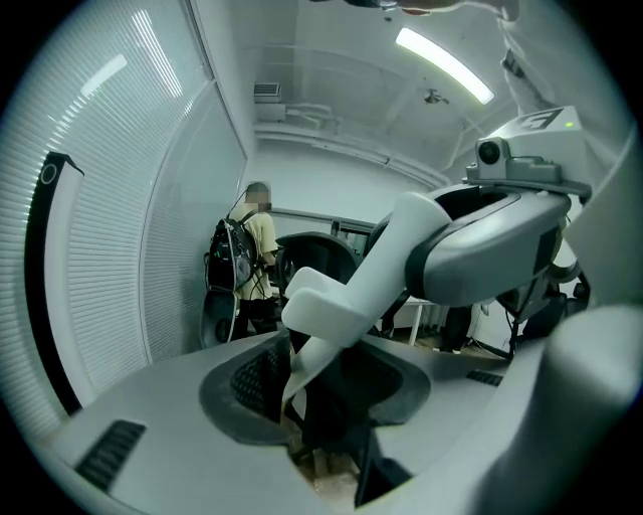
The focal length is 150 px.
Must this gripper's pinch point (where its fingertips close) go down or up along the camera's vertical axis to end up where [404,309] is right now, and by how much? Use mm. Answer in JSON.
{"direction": "down", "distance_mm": 844}

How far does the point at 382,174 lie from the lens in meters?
2.433

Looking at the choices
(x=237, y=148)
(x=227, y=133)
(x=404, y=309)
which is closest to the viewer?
(x=227, y=133)

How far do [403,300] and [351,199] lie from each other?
1695mm

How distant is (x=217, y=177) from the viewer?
1226mm

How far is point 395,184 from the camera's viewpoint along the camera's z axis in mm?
2478

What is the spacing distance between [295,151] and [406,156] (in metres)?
1.840

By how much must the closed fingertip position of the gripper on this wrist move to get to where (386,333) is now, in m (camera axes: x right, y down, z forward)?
(0.772, 0.822, 1.478)

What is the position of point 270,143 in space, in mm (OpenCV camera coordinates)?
(-812, -1924, 2104)

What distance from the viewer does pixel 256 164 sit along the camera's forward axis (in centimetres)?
207.2

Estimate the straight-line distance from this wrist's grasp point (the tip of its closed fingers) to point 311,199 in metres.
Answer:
2.328

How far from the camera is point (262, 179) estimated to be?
209.5 cm

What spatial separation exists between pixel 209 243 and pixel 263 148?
6.057 ft

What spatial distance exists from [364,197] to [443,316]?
277.2cm

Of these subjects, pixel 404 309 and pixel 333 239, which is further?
pixel 404 309

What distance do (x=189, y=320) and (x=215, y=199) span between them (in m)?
1.157

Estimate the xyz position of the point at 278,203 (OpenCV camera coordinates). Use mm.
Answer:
(-607, -821, 2143)

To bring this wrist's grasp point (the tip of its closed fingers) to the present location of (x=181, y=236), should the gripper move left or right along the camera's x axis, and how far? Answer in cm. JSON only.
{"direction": "left", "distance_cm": 103.1}

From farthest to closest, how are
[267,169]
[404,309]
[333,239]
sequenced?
[404,309]
[267,169]
[333,239]

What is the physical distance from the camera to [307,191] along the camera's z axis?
2.217m

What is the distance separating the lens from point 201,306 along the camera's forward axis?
1.221m

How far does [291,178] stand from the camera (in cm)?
217.4

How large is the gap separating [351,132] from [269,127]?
1399 millimetres

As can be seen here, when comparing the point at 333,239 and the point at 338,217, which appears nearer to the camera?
the point at 333,239

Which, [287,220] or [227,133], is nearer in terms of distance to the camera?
[227,133]

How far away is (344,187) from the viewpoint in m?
2.313

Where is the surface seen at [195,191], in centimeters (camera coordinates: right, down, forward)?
(-99.1, -53.7, 95.3)
